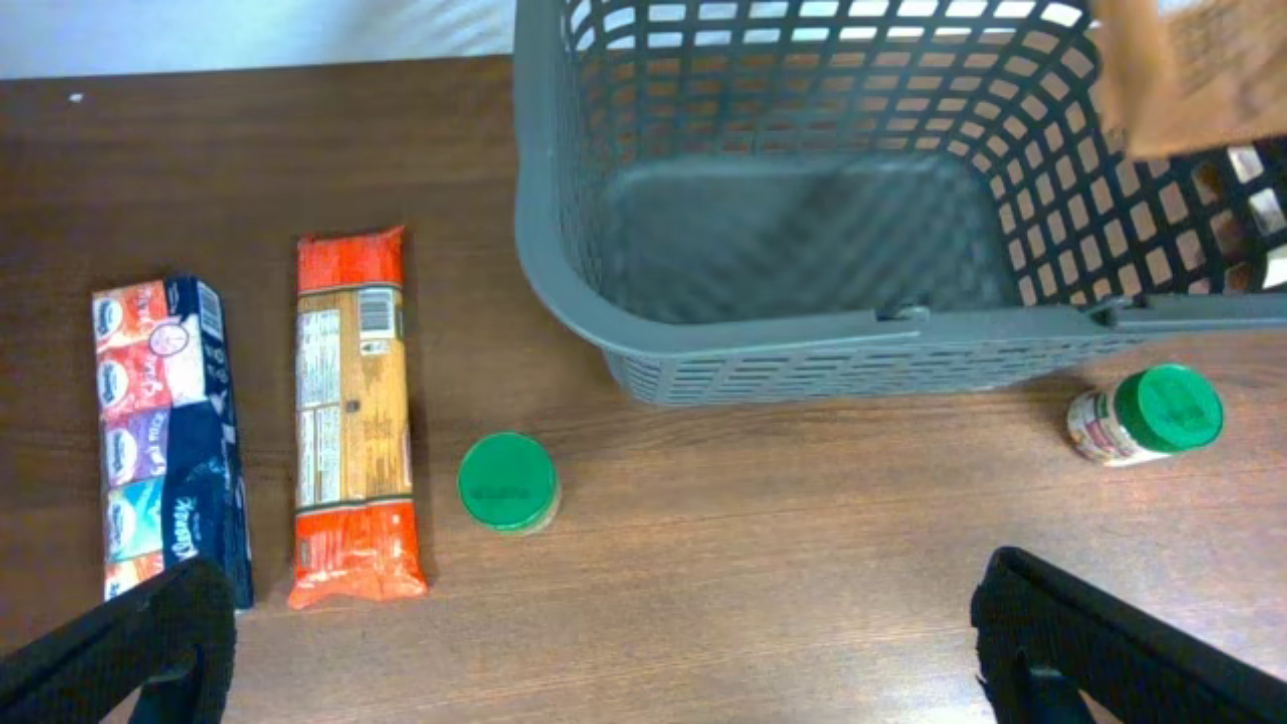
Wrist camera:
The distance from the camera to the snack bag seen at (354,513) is 48.6 centimeters.
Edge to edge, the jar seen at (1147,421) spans 6.8 centimeters.
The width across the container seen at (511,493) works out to 6.7 centimeters.
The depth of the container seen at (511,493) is 44.4 centimeters.
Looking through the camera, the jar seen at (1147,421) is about 48.2 centimeters away.
